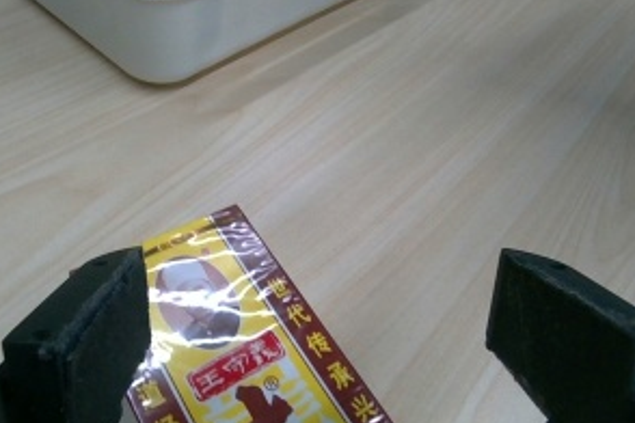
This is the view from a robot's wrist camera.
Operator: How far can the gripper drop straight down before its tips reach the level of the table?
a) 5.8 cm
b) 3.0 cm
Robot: a) 5.8 cm
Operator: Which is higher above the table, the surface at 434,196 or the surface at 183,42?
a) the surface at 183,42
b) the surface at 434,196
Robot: a) the surface at 183,42
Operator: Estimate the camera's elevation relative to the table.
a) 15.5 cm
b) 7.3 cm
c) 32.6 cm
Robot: a) 15.5 cm
